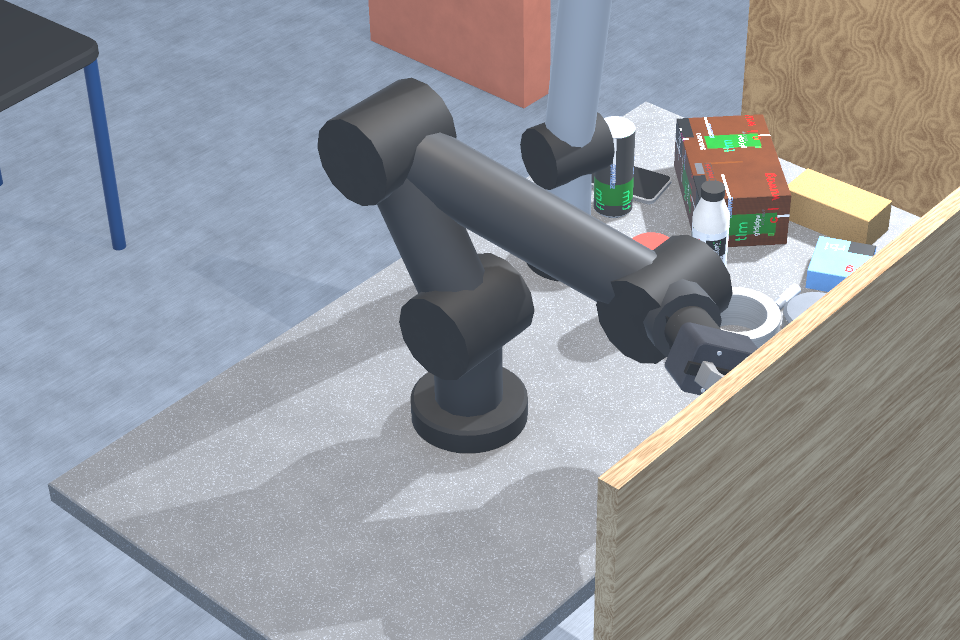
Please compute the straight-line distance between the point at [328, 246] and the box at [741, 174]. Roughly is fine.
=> My estimate is 5 ft.
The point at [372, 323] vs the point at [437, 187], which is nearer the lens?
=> The point at [437, 187] is the nearer one.
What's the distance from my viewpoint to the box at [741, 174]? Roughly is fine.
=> I'd say 8 ft.
